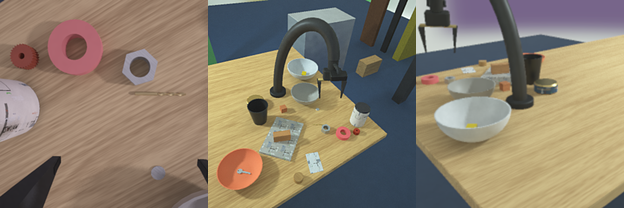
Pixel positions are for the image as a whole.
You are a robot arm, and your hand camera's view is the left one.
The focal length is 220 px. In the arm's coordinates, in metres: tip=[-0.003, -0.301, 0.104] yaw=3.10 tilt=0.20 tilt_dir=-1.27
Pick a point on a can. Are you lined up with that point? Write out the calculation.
Can: at (3, 110)
Where the gripper would land: (129, 128)
Offset right in the image ≈ -0.119 m
Offset up in the image ≈ 0.027 m
Image right, in the arm's axes = (cos(yaw), sin(yaw)) = (cos(3.10), sin(3.10)) = (-0.999, 0.042)
Image up, in the arm's axes = (-sin(yaw), cos(yaw)) = (-0.042, -0.999)
Move = offset right * image right + offset up * image up = -0.119 * (-0.999, 0.042) + 0.027 * (-0.042, -0.999) = (0.118, -0.032) m
Target = tip + move = (-0.003, -0.301) + (0.118, -0.032) = (0.115, -0.333) m
Length of the move = sqrt(0.118^2 + (-0.032)^2) = 0.122 m
Lined up (within 0.02 m)? 0.122 >= 0.02, so no
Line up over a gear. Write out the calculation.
Gear: at (28, 58)
Where the gripper would land: (129, 128)
Offset right in the image ≈ -0.128 m
Offset up in the image ≈ 0.087 m
Image right, in the arm's axes = (cos(yaw), sin(yaw)) = (cos(3.10), sin(3.10)) = (-0.999, 0.042)
Image up, in the arm's axes = (-sin(yaw), cos(yaw)) = (-0.042, -0.999)
Move = offset right * image right + offset up * image up = -0.128 * (-0.999, 0.042) + 0.087 * (-0.042, -0.999) = (0.124, -0.092) m
Target = tip + move = (-0.003, -0.301) + (0.124, -0.092) = (0.121, -0.393) m
Length of the move = sqrt(0.124^2 + (-0.092)^2) = 0.154 m
Already lined up (within 0.02 m)? 0.154 >= 0.02, so no
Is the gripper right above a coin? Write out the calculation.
Coin: at (158, 172)
Where the gripper would land: (129, 128)
Offset right in the image ≈ 0.038 m
Offset up in the image ≈ -0.057 m
Image right, in the arm's axes = (cos(yaw), sin(yaw)) = (cos(3.10), sin(3.10)) = (-0.999, 0.042)
Image up, in the arm's axes = (-sin(yaw), cos(yaw)) = (-0.042, -0.999)
Move = offset right * image right + offset up * image up = 0.038 * (-0.999, 0.042) + (-0.057) * (-0.042, -0.999) = (-0.036, 0.059) m
Target = tip + move = (-0.003, -0.301) + (-0.036, 0.059) = (-0.039, -0.242) m
Length of the move = sqrt((-0.036)^2 + 0.059^2) = 0.069 m
Lined up (within 0.02 m)? 0.069 >= 0.02, so no
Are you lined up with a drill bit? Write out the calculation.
Drill bit: at (160, 93)
Where the gripper would land: (129, 128)
Offset right in the image ≈ 0.038 m
Offset up in the image ≈ 0.046 m
Image right, in the arm's axes = (cos(yaw), sin(yaw)) = (cos(3.10), sin(3.10)) = (-0.999, 0.042)
Image up, in the arm's axes = (-sin(yaw), cos(yaw)) = (-0.042, -0.999)
Move = offset right * image right + offset up * image up = 0.038 * (-0.999, 0.042) + 0.046 * (-0.042, -0.999) = (-0.040, -0.044) m
Target = tip + move = (-0.003, -0.301) + (-0.040, -0.044) = (-0.043, -0.345) m
Length of the move = sqrt((-0.040)^2 + (-0.044)^2) = 0.059 m
Lined up (within 0.02 m)? 0.059 >= 0.02, so no
